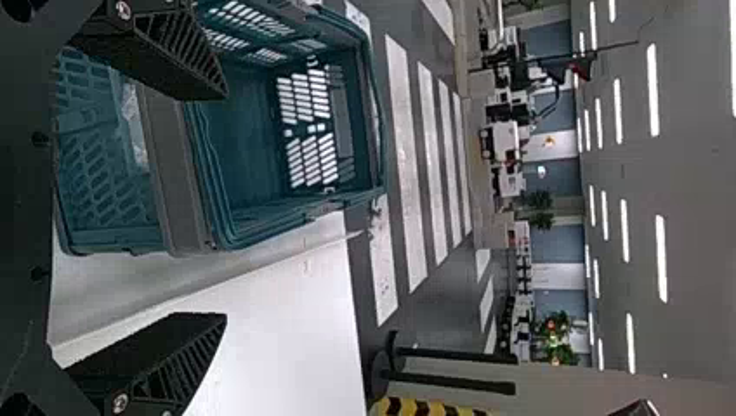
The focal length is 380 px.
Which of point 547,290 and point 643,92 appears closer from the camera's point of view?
point 643,92

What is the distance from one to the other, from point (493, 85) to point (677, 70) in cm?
253.0

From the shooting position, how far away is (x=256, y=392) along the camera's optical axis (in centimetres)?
47.4

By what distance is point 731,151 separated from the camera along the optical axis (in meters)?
3.345

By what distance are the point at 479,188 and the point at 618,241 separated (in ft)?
11.864

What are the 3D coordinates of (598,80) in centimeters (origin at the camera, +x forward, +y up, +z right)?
(900.1, 304.0, 554.1)

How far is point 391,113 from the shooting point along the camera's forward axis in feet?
10.369

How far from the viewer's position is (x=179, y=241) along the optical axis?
0.237 meters

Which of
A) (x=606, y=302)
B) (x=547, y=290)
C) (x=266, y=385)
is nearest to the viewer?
(x=266, y=385)

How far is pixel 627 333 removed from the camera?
7.497 m

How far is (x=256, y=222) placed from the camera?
0.283 m

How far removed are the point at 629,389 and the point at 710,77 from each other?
10.504 ft

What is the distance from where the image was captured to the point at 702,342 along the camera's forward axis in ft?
13.800

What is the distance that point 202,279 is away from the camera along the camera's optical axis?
391mm

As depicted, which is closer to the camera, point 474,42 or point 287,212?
point 287,212

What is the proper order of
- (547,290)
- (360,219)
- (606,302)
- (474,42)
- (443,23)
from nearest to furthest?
(360,219) < (443,23) < (474,42) < (606,302) < (547,290)

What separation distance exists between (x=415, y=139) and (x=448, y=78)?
7.311ft

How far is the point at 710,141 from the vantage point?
3.719 metres

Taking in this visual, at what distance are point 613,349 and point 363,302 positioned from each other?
9.258 meters

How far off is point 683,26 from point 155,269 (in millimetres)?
5723

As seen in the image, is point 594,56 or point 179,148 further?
point 594,56

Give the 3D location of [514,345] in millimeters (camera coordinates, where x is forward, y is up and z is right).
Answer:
(8860, -3311, 3464)

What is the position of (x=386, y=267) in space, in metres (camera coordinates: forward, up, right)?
(2.860, -0.468, 0.137)
